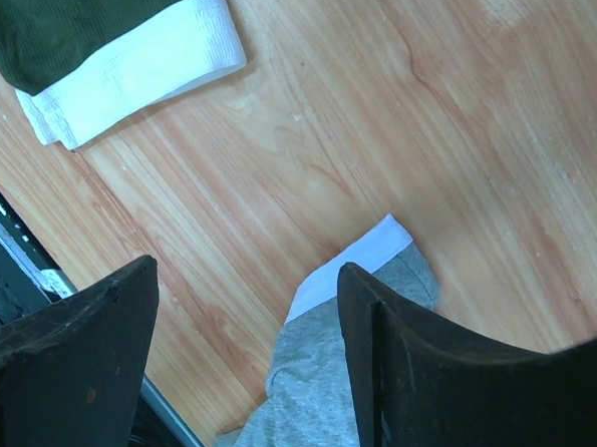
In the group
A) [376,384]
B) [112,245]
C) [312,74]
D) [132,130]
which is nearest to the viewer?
[376,384]

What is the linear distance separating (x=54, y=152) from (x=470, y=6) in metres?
0.242

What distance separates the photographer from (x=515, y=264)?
239 mm

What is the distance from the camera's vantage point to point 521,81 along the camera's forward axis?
0.696 ft

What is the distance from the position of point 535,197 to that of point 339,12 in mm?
136

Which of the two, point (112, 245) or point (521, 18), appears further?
point (112, 245)

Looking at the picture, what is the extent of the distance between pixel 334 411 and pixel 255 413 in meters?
0.052

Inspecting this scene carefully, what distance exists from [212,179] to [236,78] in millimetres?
58

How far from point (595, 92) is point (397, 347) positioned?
0.637 feet

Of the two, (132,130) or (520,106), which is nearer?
(520,106)

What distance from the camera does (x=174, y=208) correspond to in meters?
0.254

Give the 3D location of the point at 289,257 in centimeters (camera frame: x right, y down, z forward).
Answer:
(-0.6, 2.0, 25.4)

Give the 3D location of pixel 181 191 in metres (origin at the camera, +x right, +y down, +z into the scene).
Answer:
(-0.070, -0.019, 0.250)

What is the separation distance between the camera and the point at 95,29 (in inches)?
8.28

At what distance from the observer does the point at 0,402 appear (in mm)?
57

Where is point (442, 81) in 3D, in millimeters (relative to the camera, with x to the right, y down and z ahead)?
(70, -70, 216)

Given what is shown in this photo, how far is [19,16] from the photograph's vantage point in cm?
21.9

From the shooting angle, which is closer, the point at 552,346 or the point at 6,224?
the point at 552,346

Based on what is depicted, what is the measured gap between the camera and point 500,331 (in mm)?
252

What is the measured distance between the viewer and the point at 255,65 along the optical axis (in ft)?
0.735

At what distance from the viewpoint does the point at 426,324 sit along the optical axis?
0.293 feet

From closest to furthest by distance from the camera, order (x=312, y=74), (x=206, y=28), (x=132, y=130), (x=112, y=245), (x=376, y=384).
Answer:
(x=376, y=384), (x=206, y=28), (x=312, y=74), (x=132, y=130), (x=112, y=245)

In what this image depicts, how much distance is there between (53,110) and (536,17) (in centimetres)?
25.1
